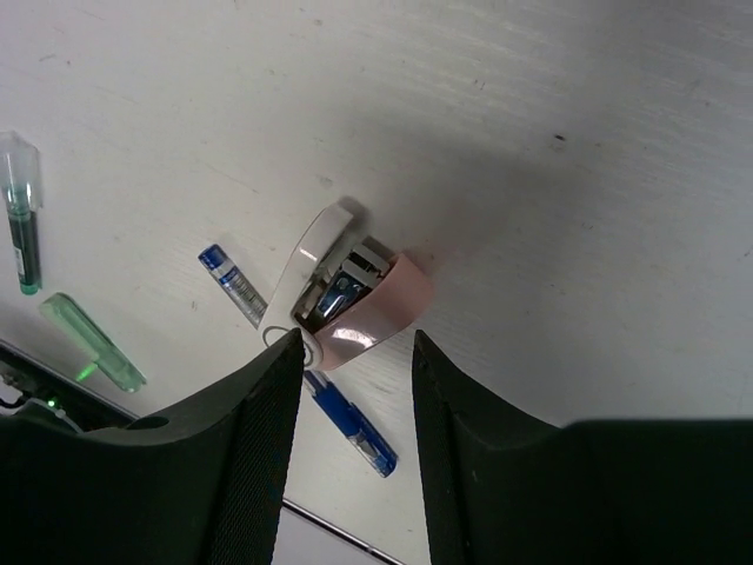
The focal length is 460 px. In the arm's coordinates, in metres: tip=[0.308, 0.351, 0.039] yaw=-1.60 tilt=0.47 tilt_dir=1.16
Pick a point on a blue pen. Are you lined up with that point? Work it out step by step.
Blue pen: pixel (345, 418)
Where the gripper would land: (357, 340)
Offset right in the picture ≈ -0.020 m
Offset up in the picture ≈ -0.086 m
Picture right, in the arm's axes = (cos(yaw), sin(yaw)) = (cos(-1.60), sin(-1.60)) = (-0.029, -1.000)
Picture up, in the arm's axes = (-sin(yaw), cos(yaw)) = (1.000, -0.029)
Move = offset right × picture right + offset up × picture up = -0.020 × (-0.029, -1.000) + (-0.086) × (1.000, -0.029) = (-0.085, 0.022) m
Target = tip + move = (0.308, 0.351) + (-0.085, 0.022) = (0.223, 0.373) m
Distance to move = √((-0.085)² + 0.022²) = 0.088 m
Lined up (within 0.02 m)? 0.088 ≥ 0.02, so no
